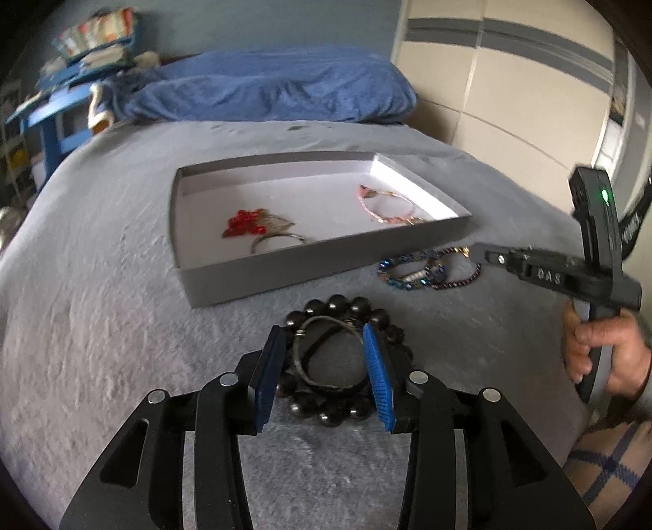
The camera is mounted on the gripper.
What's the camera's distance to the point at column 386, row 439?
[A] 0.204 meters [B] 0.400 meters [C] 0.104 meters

C

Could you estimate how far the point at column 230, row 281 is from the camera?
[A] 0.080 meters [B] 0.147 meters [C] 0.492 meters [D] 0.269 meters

B

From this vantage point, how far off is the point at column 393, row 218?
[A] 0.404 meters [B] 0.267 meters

B

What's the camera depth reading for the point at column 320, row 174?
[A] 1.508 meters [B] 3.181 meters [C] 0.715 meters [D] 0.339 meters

D

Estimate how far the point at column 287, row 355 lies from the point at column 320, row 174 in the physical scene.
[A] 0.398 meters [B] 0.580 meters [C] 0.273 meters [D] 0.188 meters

C

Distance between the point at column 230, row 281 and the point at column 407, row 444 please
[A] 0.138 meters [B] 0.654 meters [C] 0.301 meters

A

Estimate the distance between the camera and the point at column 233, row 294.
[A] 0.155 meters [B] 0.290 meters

A

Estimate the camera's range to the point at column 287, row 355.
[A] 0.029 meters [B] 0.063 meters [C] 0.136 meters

C

